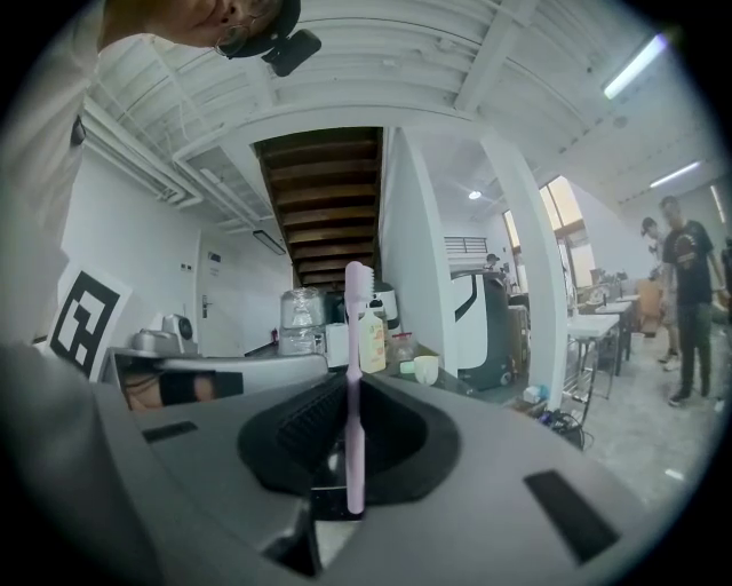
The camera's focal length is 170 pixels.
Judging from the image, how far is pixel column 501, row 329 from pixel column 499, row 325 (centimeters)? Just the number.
4.0
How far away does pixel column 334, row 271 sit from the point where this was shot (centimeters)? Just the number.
277.1
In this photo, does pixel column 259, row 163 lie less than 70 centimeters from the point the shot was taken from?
nope
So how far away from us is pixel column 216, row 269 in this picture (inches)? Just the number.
87.7
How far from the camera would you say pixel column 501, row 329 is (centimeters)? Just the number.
120.9
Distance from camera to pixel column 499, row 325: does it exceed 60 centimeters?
yep
